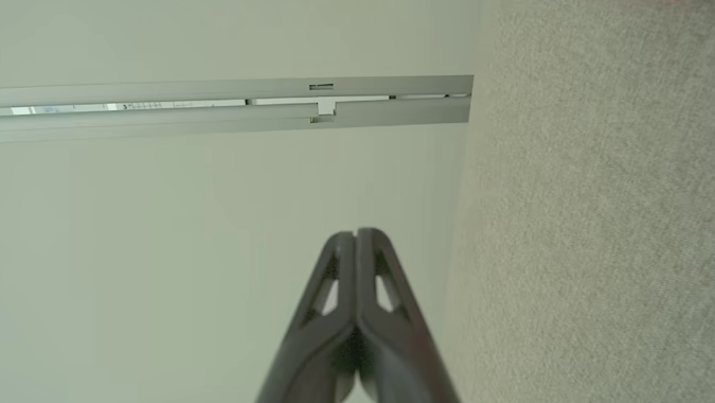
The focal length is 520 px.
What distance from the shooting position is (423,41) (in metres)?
0.71

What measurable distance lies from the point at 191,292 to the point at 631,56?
30.79 inches

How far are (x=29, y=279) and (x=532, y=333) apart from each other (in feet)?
2.60

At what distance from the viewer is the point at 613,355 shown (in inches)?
8.94

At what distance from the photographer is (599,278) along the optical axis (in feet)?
0.77

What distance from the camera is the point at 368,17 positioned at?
2.259 feet

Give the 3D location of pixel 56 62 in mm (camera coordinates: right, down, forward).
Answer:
(-385, -179, 655)

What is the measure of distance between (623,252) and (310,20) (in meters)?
0.56

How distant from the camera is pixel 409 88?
2.428 feet

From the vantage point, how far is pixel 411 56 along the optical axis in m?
0.72

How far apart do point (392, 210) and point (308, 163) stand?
159 mm

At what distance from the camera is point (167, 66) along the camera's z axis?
679mm

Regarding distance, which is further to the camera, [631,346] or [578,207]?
[578,207]

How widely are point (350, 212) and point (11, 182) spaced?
494 millimetres

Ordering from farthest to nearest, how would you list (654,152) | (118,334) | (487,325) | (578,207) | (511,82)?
1. (118,334)
2. (487,325)
3. (511,82)
4. (578,207)
5. (654,152)

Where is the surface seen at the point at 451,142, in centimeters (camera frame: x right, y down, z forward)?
(14.3, -8.9, 79.2)

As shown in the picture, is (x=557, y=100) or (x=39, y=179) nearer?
(x=557, y=100)

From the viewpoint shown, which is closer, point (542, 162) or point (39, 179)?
point (542, 162)

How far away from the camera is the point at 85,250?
2.588 ft

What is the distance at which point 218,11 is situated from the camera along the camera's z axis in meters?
0.66

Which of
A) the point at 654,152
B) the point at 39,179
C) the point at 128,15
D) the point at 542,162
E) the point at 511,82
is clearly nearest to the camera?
the point at 654,152

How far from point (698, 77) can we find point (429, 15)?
0.56 metres

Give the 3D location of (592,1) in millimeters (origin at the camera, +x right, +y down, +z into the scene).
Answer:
(103, -87, 230)
